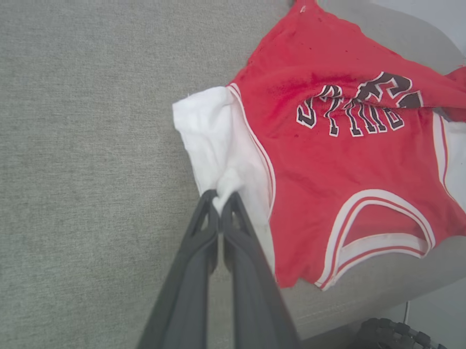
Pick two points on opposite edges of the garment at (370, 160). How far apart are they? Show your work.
True span: about 30.7 cm
Edge pixels: (265, 35), (439, 242)
Span in pixels = sqrt((439 - 265)^2 + (242 - 35)^2) = 270 px
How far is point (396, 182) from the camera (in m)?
0.27
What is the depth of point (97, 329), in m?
0.16
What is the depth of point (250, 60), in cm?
27.2
